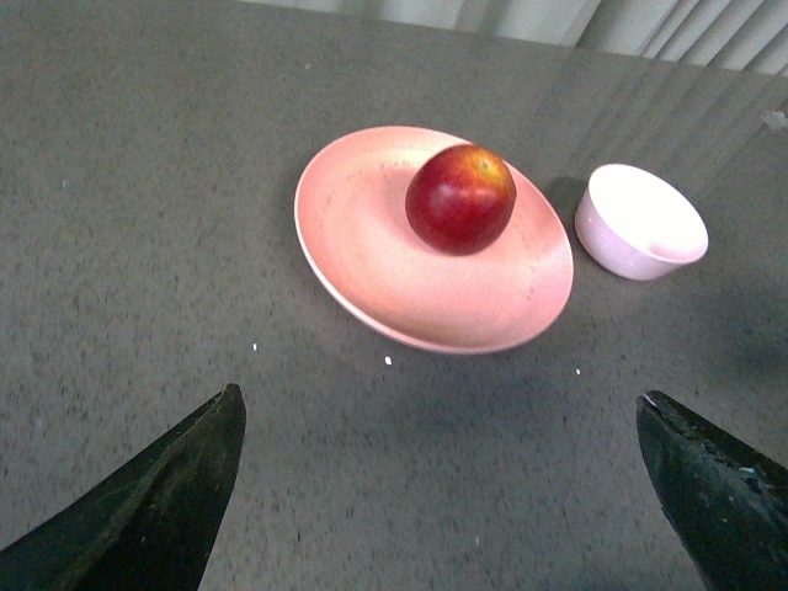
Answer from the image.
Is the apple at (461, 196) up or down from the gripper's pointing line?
down
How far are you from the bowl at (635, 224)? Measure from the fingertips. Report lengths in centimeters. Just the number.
44.3
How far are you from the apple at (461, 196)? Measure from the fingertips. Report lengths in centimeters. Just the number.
26.8
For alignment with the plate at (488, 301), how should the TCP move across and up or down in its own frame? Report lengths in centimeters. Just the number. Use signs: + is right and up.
(6.2, -11.3)
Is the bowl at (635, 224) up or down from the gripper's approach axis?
down
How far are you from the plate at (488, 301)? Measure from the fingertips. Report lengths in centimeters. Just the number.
27.4
